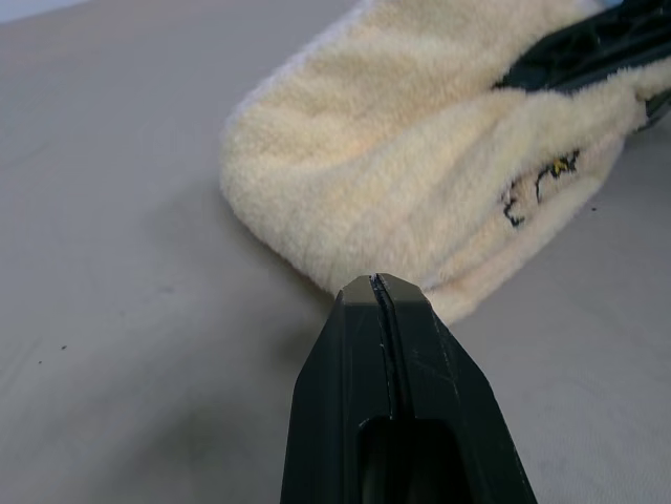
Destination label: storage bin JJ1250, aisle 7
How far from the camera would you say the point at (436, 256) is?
0.121 m
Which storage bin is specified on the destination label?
Storage bin JJ1250.
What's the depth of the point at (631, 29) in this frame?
0.143 m
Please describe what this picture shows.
A fluffy, cream-coloured cloth with a small dark and yellow embroidered design lies on a grey surface, with a black gripper in the foreground and another dark gripper-like object holding or touching the cloth at the upper right.
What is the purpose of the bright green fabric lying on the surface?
The fabric is not bright green; it is a cream or pale yellow colour.
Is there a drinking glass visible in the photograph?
No, there is not.
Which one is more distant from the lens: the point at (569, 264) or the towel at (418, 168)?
the point at (569, 264)
